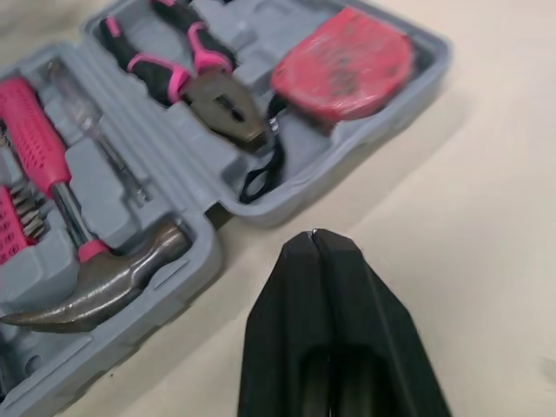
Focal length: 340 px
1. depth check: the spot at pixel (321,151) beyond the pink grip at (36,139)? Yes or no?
No
